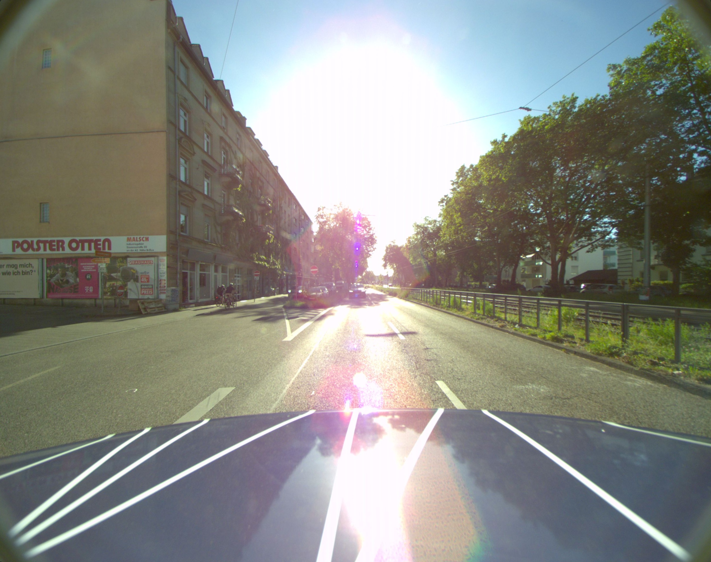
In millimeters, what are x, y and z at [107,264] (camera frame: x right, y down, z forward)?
(-12482, -975, 12522)

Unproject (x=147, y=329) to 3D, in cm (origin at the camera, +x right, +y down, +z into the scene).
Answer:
(-891, 194, 1061)

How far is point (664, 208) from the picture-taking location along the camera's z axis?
20.3 m

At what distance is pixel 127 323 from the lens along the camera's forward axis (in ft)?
37.3

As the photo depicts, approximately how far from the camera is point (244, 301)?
24255 mm

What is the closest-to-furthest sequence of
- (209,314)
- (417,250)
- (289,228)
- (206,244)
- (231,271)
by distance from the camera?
(209,314) < (206,244) < (231,271) < (289,228) < (417,250)

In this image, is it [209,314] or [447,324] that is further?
[209,314]

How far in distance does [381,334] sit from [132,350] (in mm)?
7272

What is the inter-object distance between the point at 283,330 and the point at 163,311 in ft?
33.2

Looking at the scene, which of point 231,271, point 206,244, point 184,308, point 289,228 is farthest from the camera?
point 289,228

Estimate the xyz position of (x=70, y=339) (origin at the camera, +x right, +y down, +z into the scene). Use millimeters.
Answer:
(-9764, 1887, 8511)

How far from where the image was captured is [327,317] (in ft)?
41.3

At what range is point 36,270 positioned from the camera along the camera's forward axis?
1600 cm

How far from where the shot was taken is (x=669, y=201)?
66.1 feet

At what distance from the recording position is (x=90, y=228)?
1575 centimetres

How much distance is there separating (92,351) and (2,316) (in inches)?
456

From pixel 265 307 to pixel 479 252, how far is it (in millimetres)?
43598

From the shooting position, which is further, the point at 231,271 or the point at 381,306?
the point at 231,271

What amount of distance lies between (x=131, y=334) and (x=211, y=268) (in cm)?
1169

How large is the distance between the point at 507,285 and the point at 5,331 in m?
49.3

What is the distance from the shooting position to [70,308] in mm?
15781

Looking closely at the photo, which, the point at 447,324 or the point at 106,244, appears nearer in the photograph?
the point at 447,324

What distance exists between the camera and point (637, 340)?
5.20 m
